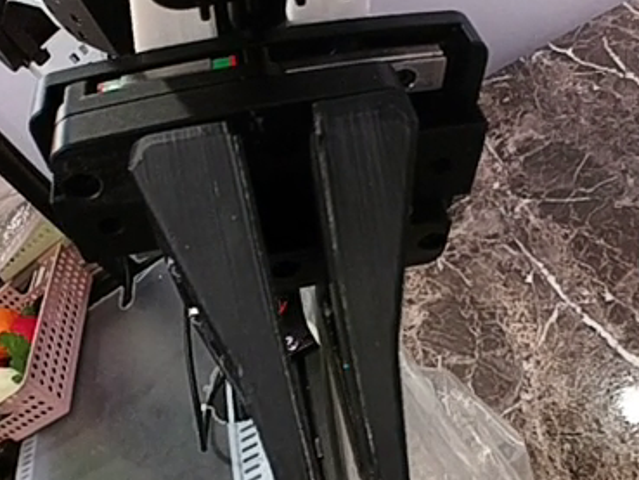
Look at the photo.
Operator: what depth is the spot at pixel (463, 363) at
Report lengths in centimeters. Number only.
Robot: 44.5
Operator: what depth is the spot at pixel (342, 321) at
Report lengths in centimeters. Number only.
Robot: 9.9
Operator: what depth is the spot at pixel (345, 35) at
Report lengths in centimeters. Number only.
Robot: 12.0
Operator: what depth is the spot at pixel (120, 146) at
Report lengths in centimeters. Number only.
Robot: 10.7
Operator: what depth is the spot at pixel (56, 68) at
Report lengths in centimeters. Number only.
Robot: 42.6
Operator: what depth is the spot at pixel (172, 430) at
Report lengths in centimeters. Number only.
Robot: 57.5
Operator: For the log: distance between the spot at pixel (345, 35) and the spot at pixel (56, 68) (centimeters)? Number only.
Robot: 38.4
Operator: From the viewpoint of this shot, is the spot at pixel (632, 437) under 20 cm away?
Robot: nope
